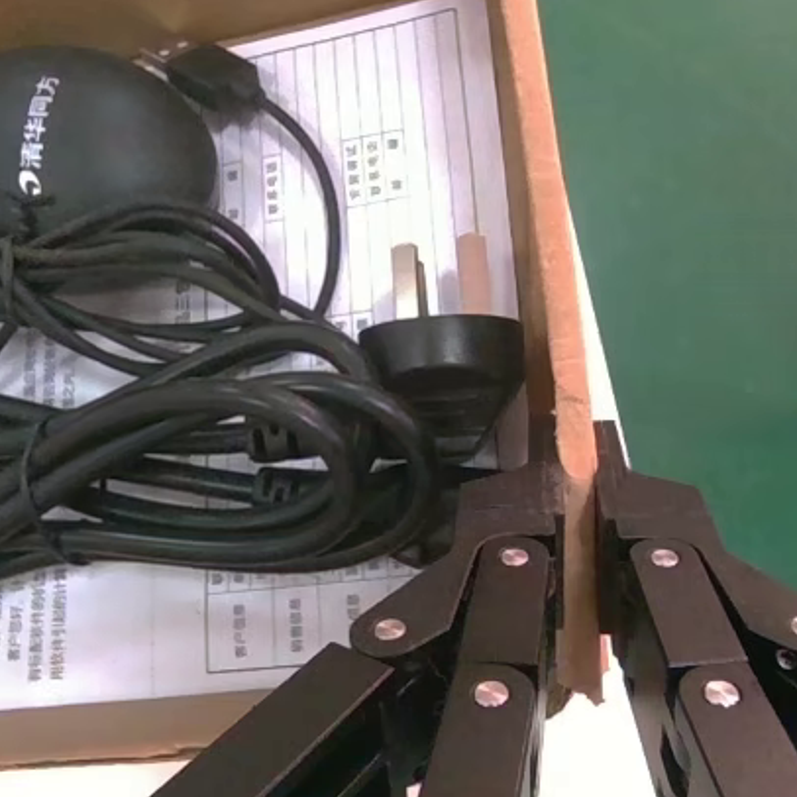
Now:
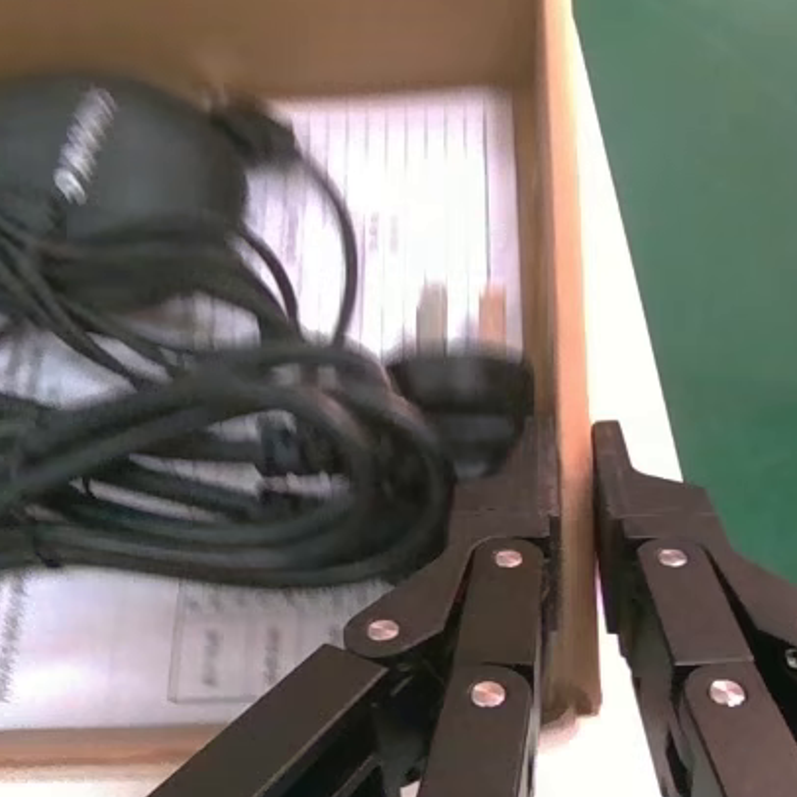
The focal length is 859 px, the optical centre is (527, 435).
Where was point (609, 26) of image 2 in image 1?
[593, 51]
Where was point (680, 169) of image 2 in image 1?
[664, 191]
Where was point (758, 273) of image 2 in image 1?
[742, 292]
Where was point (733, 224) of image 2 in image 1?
[716, 244]
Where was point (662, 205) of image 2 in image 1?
[647, 226]
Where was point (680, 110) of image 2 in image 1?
[663, 133]
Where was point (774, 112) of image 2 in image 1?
[756, 134]
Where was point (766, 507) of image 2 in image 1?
[752, 522]
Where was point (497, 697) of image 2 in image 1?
on the gripper
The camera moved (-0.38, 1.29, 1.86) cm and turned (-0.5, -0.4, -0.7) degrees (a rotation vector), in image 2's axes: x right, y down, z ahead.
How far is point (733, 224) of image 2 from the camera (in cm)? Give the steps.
Match in image 1: (716, 244)
Lens distortion: small
Without the rotation = (716, 244) rotated by (0.5, 0.4, 0.7) degrees = (725, 238)
Parallax in y = 238 - 224 = 14 px
Pixels from centre = 238 - 435 = -197 px
Depth = (focal length * move down - pixels from centre * move ahead) / parallax = (859 * 1.29 - (-197) * 1.86) / 14 = (1108.11 - (-366.42)) / 14 = 1474.53 / 14 = 105.3 cm
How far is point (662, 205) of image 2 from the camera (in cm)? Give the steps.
Match in image 1: (647, 226)
Lens distortion: small
Without the rotation = (647, 226) rotated by (0.5, 0.4, 0.7) degrees = (656, 219)
Parallax in y = 219 - 205 = 14 px
Pixels from centre = 219 - 435 = -216 px
Depth = (focal length * move down - pixels from centre * move ahead) / parallax = (859 * 1.29 - (-216) * 1.86) / 14 = (1108.11 - (-401.76)) / 14 = 1509.87 / 14 = 107.8 cm
